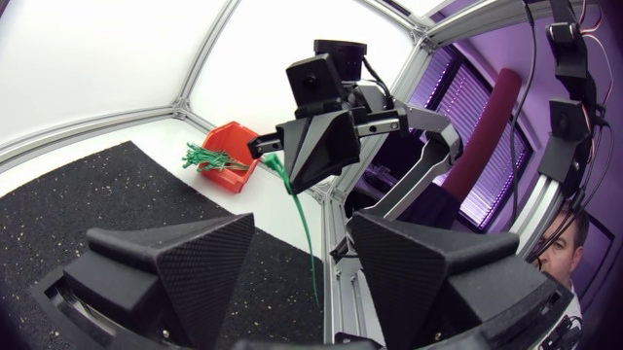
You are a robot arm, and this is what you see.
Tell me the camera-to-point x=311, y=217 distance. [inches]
approximately 27.0 inches

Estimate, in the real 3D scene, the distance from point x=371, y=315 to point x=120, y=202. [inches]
approximately 21.5 inches

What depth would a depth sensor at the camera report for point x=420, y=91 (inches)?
approximately 90.0 inches

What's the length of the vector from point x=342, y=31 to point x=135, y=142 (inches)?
approximately 30.5 inches

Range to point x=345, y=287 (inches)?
approximately 16.0 inches

